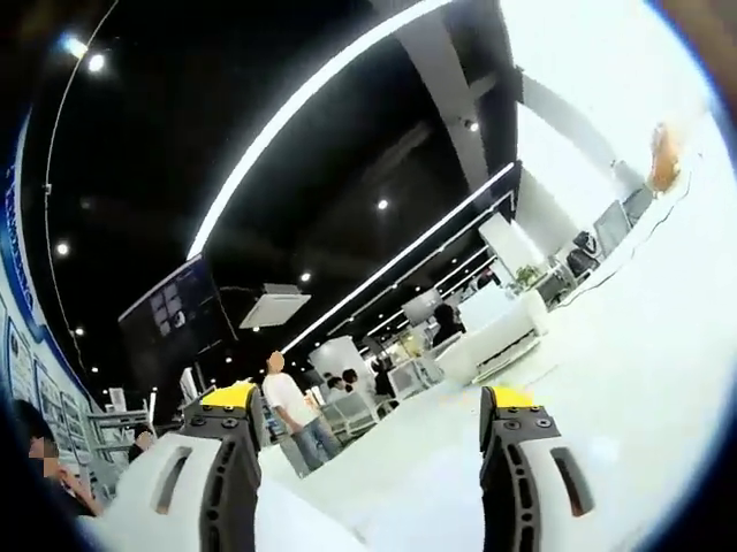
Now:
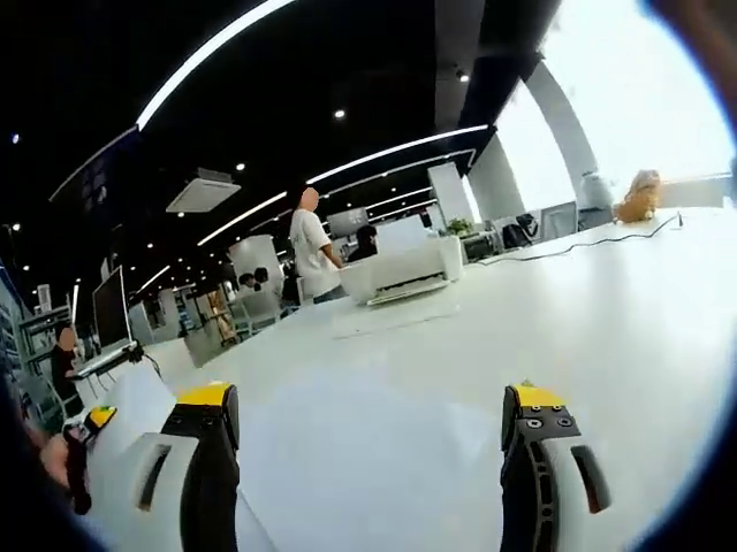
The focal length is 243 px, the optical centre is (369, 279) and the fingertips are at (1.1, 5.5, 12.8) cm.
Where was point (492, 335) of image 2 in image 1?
[595, 376]
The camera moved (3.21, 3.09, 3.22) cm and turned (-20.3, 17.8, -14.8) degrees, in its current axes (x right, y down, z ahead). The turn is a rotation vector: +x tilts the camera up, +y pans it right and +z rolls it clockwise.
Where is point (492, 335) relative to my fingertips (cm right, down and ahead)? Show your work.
Match in image 1: (595, 376)
Lens distortion: too large to triangulate
Depth ≈ 32.0 cm
Right of the camera ≈ 18.2 cm
Down from the camera ≈ 8.3 cm
Offset = (right, down, depth) - fingertips = (18.2, 8.3, 32.0) - (1.1, 5.5, 12.8) = (17.1, 2.8, 19.2) cm
Would the fingertips close on that exact spot? no
